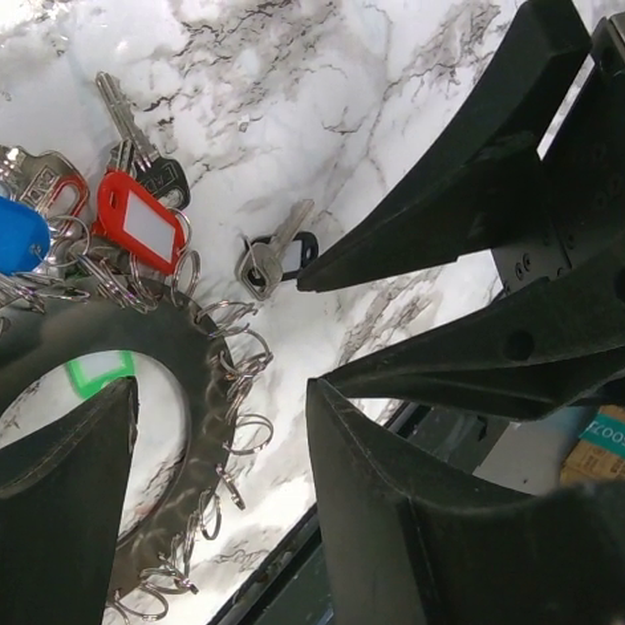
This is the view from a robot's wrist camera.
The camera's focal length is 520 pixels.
Straight-line distance from the fingertips of the gripper to the red-tagged key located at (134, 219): at most 10 centimeters? Write 1 for yes and 0 for no.
Answer: 1
Judging by the image, which way, down or up, should the green tag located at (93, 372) go to reach the red-tagged key?
Answer: Up
Are my jaws positioned on the right of the green tag? Write 1 for yes and 0 for no.
Answer: 1
gripper goes 1 centimeter forward, fingertips past the green tag? Write 1 for yes and 0 for no.
Answer: 0
